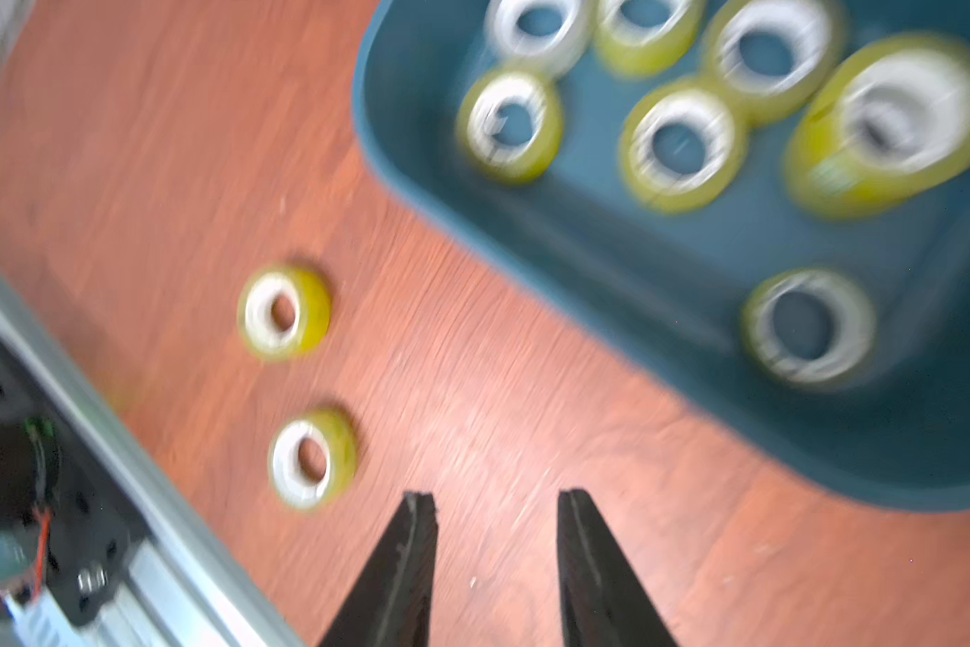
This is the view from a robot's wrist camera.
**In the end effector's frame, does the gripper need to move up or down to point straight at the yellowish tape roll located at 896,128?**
Up

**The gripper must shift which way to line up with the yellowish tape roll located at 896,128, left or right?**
Right

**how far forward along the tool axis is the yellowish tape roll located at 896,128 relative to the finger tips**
107 mm

